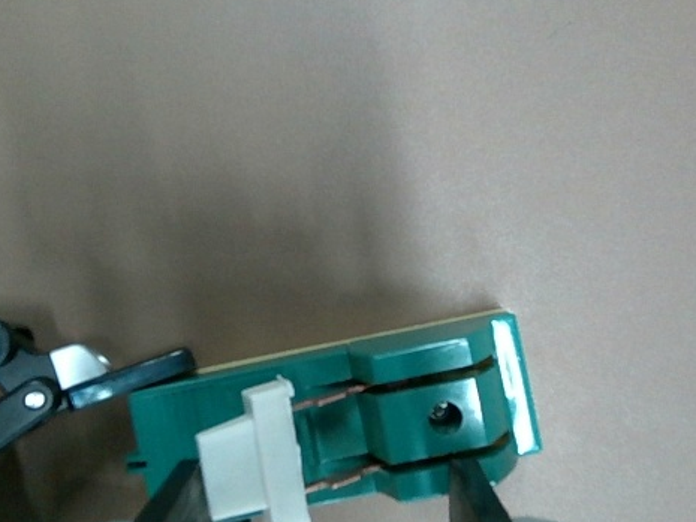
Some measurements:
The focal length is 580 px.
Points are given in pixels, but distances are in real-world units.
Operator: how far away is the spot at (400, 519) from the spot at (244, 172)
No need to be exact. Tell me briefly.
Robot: Roughly 0.13 m.
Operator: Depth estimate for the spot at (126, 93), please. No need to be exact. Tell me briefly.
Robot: Roughly 0.20 m from the viewpoint.
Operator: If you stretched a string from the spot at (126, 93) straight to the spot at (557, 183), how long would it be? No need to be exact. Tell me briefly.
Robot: They're about 0.15 m apart.
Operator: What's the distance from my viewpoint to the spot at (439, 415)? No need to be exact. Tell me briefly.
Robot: Depth: 0.16 m.
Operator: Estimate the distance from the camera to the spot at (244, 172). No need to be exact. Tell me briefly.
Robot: Depth: 0.20 m.
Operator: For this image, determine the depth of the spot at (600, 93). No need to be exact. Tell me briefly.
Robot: 0.20 m.
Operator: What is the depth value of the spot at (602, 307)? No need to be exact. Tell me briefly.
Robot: Its depth is about 0.19 m.
